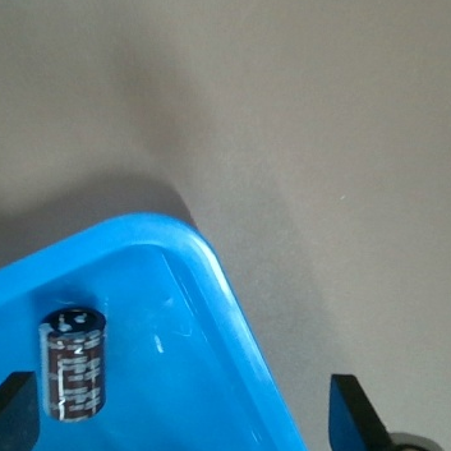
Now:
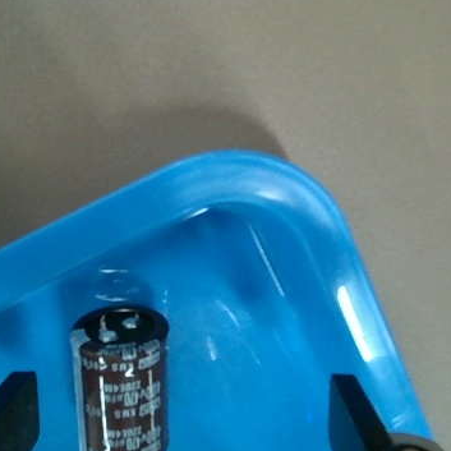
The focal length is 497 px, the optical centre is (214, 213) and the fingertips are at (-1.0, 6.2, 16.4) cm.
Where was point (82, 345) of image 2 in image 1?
[48, 334]
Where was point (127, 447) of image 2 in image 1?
[76, 401]
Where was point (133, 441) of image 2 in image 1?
[81, 397]
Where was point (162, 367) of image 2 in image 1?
[101, 347]
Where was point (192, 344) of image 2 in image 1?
[123, 333]
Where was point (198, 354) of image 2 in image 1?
[128, 340]
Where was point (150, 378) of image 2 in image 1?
[92, 355]
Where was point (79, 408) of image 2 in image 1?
[45, 375]
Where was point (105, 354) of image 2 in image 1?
[62, 339]
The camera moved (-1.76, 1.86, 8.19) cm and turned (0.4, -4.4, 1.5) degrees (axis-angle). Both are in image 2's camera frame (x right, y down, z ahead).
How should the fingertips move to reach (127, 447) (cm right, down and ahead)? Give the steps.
Same point in image 1: (76, 401)
Lens distortion: small
With the camera's turn undone = (76, 401) rotated by (-0.4, 4.4, -1.5) degrees = (121, 405)
Shift in y = 405 - 447 = -42 px
Pixels from centre = 405 - 213 = 192 px
Depth = (focal length * move down - pixels from centre * move ahead) / shift = (497 * 1.86 - 192 * 8.19) / (-42) = (924.42 - 1572.48) / (-42) = -648.06 / (-42) = 15.4 cm
Right of the camera = (x - centre x) * depth / focal length = (127 - 214) * 15.4 / 497 = -2.7 cm
Down from the camera = (y - centre y) * depth / focal length = (447 - 213) * 15.4 / 497 = 7.3 cm
Offset = (right, down, depth) - fingertips = (-2.7, 7.3, 15.4) - (-1.0, 6.2, 16.4) = (-1.7, 1.1, -1.0) cm
Would closing now pinch that exact spot? yes
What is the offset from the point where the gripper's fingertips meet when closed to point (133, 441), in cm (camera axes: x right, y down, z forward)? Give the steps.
Same point in image 1: (81, 397)
Lens distortion: small
With the camera's turn undone = (81, 397) rotated by (-0.4, 4.4, -1.5) degrees = (126, 401)
Shift in y = 401 - 441 = -40 px
Pixels from centre = 401 - 213 = 188 px
Depth = (focal length * move down - pixels from centre * move ahead) / shift = (497 * 1.86 - 188 * 8.19) / (-40) = (924.42 - 1539.72) / (-40) = -615.3 / (-40) = 15.4 cm
Right of the camera = (x - centre x) * depth / focal length = (133 - 214) * 15.4 / 497 = -2.5 cm
Down from the camera = (y - centre y) * depth / focal length = (441 - 213) * 15.4 / 497 = 7.1 cm
Offset = (right, down, depth) - fingertips = (-2.5, 7.1, 15.4) - (-1.0, 6.2, 16.4) = (-1.5, 0.9, -1.0) cm
Would closing now pinch that exact spot? yes
